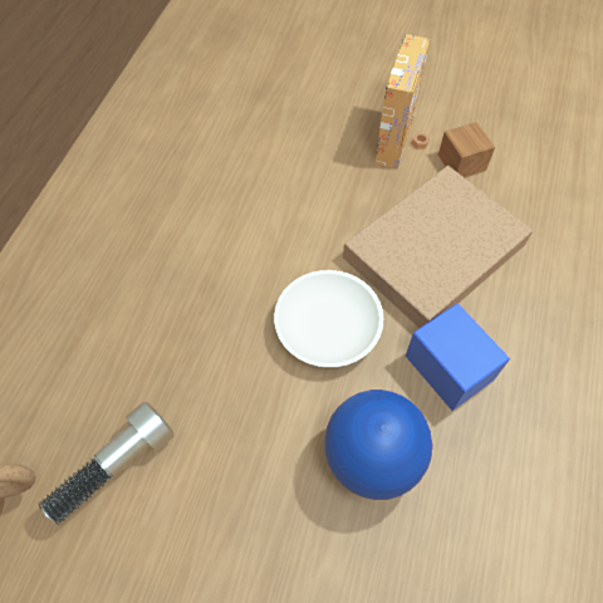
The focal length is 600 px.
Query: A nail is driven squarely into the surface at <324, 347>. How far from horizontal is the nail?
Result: approx. 88 deg
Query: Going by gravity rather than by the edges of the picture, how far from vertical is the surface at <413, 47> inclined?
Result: approx. 90 deg
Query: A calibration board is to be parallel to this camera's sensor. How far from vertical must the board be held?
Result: approx. 61 deg
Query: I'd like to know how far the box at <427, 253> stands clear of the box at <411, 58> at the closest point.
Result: approx. 3 cm
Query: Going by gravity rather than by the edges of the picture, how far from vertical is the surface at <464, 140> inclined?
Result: approx. 90 deg
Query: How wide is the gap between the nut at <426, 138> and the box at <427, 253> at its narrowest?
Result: approx. 4 cm
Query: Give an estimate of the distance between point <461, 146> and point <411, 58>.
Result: approx. 8 cm
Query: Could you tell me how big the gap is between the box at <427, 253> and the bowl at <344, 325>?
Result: approx. 1 cm
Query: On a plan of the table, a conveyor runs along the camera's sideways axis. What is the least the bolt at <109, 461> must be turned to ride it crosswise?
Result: approx. 46 deg
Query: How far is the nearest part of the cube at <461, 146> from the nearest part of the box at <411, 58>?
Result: approx. 3 cm
